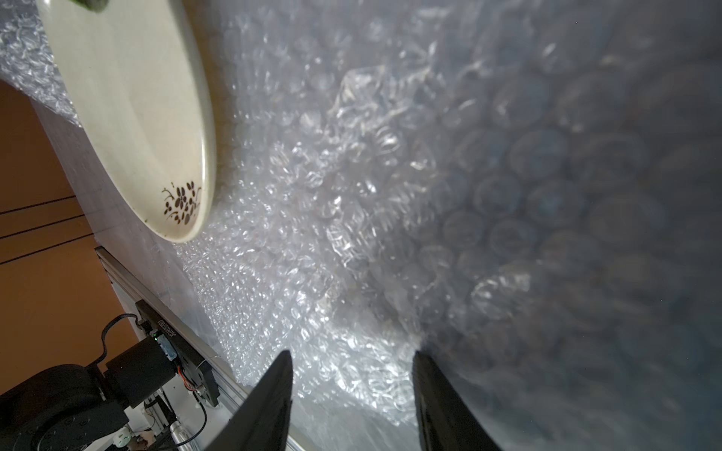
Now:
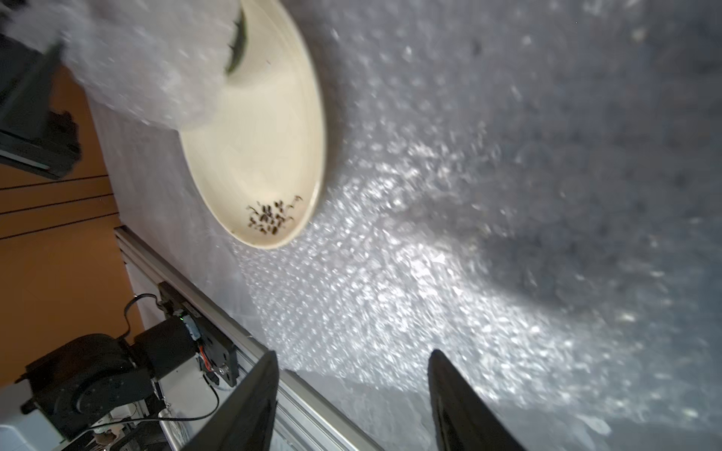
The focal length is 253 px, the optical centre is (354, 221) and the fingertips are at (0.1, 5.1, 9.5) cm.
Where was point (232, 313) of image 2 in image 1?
[198, 331]
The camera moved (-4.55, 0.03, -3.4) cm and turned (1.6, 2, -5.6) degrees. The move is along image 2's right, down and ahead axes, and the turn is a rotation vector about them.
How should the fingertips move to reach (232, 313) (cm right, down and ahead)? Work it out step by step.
Match in image 1: (198, 331)
Lens distortion: small
Without the rotation = (198, 331) rotated by (-1.6, -2, 5.6) degrees = (173, 325)
Disparity in x = 173 − 232 = -59 px
Pixels from centre = 173 − 354 = -181 px
Depth = (focal length × move right − pixels from centre × move ahead) ÷ disparity = (253 × (-4.55) − (-181) × (-3.4)) ÷ (-59) = (-1151.15 − 615.4) ÷ (-59) = -1766.55 ÷ (-59) = 29.9 cm
Right of the camera ≈ -14.3 cm
Down from the camera ≈ 10.1 cm
Offset = (right, down, depth) − fingertips = (-14.3, 10.1, 29.9) − (0.1, 5.1, 9.5) = (-14.4, 5.0, 20.4) cm
Between the fingers? no
